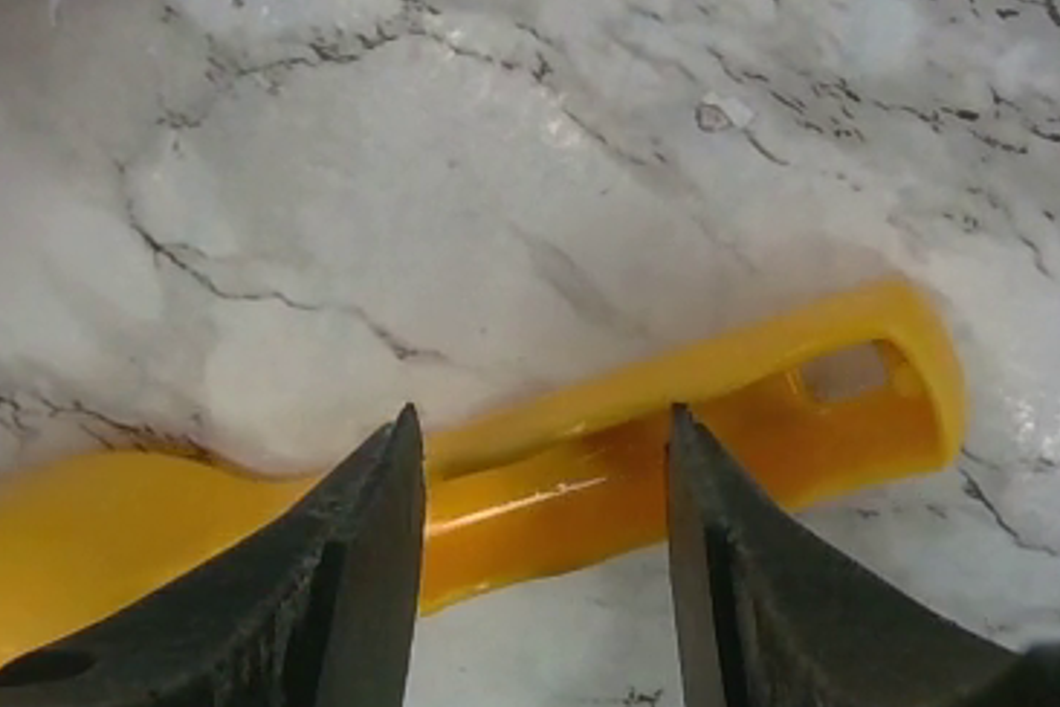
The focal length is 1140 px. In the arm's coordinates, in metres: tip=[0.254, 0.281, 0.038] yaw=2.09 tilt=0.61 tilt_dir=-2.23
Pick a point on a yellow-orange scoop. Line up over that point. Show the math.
Yellow-orange scoop: at (545, 488)
Where the gripper would land: (579, 396)
Gap right in the picture ≈ -0.006 m
Gap up in the picture ≈ -0.017 m
Picture right, in the arm's axes = (cos(yaw), sin(yaw)) = (cos(2.09), sin(2.09)) = (-0.496, 0.868)
Picture up, in the arm's axes = (-sin(yaw), cos(yaw)) = (-0.868, -0.496)
Move = gap right × picture right + gap up × picture up = -0.006 × (-0.496, 0.868) + (-0.017) × (-0.868, -0.496) = (0.018, 0.003) m
Goal = tip + move = (0.254, 0.281) + (0.018, 0.003) = (0.272, 0.284) m
Length of the move = √(0.018² + 0.003²) = 0.018 m
Lined up before the move (within 0.02 m)? 0.018 < 0.02, so yes
